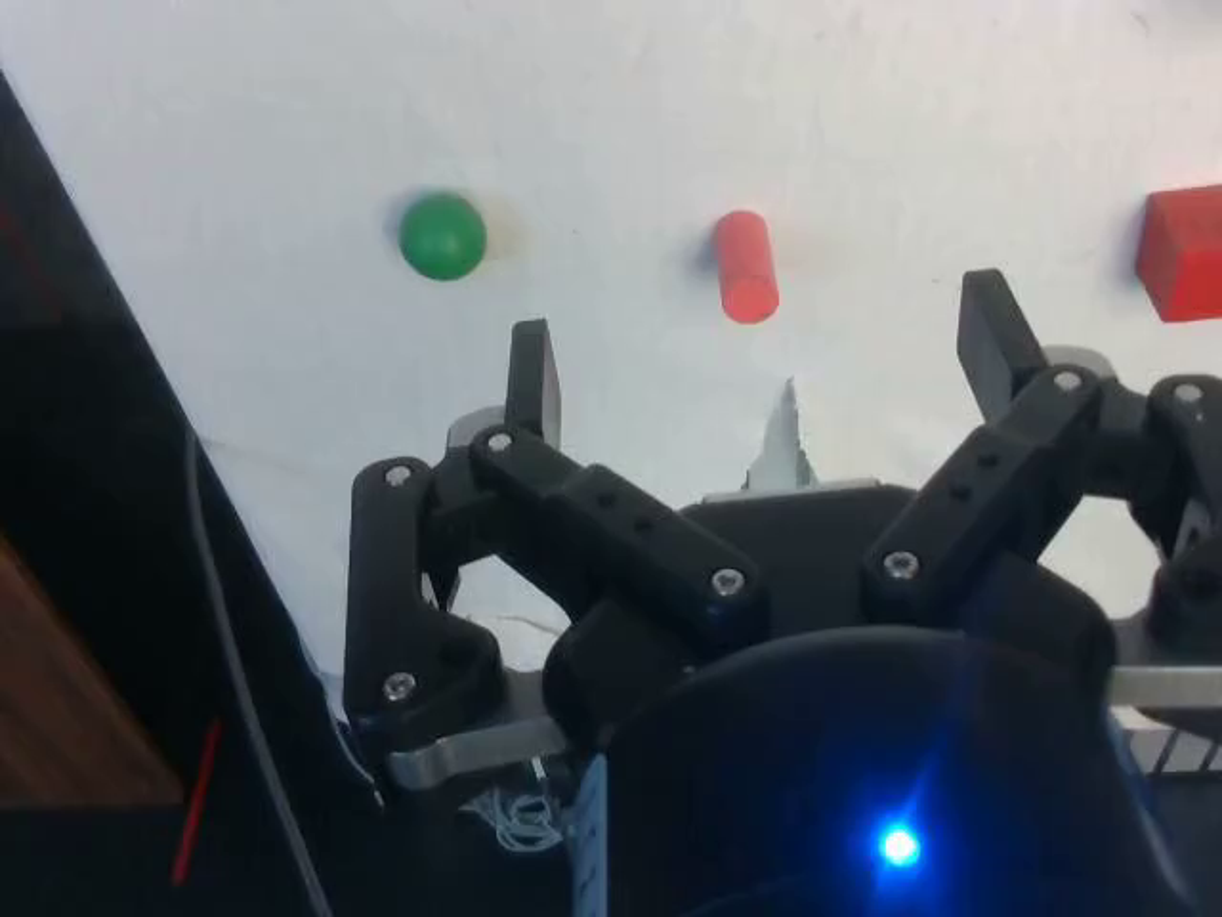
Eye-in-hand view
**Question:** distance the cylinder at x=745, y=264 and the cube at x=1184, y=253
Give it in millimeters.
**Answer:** approximately 212 mm

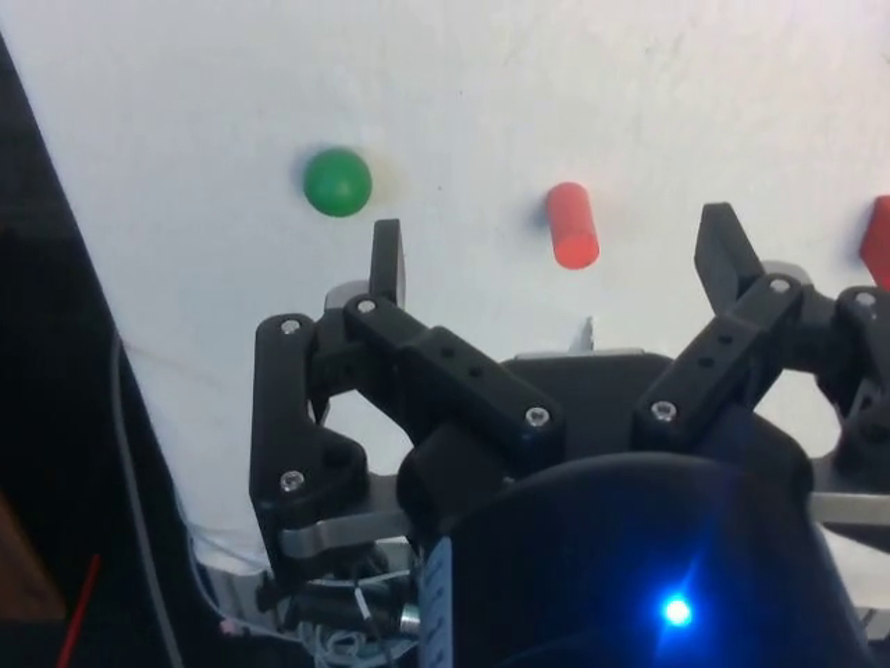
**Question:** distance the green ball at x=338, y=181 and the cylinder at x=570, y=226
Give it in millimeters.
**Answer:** approximately 150 mm

